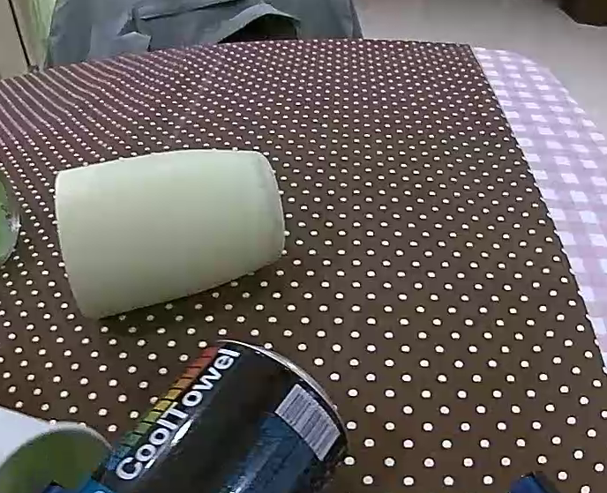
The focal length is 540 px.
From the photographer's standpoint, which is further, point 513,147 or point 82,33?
point 82,33

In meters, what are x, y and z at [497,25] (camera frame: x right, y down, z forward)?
(1.130, -1.340, 2.905)

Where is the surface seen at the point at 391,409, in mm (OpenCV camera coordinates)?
(38, 68, 222)

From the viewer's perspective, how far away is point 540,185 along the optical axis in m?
0.348

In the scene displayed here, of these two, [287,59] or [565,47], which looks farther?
[565,47]

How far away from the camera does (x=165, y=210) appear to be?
0.792 ft

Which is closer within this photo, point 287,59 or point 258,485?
point 258,485

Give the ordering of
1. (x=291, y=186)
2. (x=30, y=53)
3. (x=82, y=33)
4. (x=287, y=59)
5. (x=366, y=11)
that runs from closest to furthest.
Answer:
1. (x=291, y=186)
2. (x=287, y=59)
3. (x=82, y=33)
4. (x=30, y=53)
5. (x=366, y=11)

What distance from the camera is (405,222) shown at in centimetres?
31.9

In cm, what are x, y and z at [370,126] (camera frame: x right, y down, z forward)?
(5.1, -9.4, 41.7)

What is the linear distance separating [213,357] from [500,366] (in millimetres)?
136

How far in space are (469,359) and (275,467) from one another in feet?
0.403

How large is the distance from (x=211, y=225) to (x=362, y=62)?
1.123 ft

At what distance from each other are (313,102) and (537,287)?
0.259 m

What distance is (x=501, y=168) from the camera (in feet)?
1.182

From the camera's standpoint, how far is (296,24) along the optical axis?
759 mm

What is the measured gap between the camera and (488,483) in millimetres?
191

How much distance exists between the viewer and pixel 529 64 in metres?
0.529

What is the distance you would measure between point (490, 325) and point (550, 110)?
279 millimetres

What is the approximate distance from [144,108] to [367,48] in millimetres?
242

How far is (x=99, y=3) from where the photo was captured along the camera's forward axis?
78.7cm

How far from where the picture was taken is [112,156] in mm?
411

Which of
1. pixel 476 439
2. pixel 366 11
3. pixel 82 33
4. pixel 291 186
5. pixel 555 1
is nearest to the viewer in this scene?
pixel 476 439
